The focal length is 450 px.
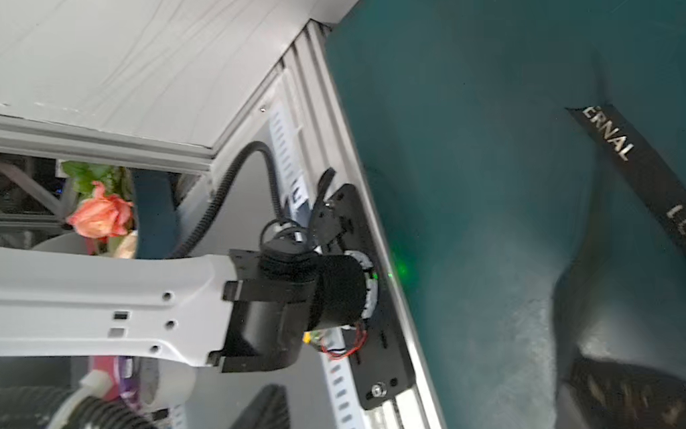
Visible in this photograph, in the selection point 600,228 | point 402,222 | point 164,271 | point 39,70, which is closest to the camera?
point 600,228

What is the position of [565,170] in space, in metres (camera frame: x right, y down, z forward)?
(0.166, -0.030, 0.313)

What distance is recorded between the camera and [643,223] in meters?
0.27

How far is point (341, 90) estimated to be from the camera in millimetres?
519

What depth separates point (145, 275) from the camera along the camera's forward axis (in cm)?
33.5

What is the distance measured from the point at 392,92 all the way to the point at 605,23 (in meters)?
0.21

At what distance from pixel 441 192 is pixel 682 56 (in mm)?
208

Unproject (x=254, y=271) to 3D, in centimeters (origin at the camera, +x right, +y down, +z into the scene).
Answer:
(-6.4, 3.8, 36.6)

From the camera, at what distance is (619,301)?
28.4cm

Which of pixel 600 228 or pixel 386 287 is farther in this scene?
pixel 386 287

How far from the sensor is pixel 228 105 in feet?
2.18

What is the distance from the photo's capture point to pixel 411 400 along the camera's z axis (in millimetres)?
413

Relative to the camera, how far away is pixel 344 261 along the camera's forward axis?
0.43 meters

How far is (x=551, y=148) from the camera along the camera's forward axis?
0.32 meters

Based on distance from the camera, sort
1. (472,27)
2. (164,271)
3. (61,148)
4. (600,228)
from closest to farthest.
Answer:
(600,228)
(164,271)
(472,27)
(61,148)

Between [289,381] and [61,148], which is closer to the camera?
[289,381]

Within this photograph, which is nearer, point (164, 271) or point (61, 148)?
point (164, 271)

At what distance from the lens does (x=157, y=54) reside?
0.56 m

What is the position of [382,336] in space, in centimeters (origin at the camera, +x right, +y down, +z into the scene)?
(4.2, 10.5, 44.1)

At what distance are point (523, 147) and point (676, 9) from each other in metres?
0.14

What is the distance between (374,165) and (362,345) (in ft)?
0.55

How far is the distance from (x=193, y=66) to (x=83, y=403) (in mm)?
506

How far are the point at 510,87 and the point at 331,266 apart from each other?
0.21m
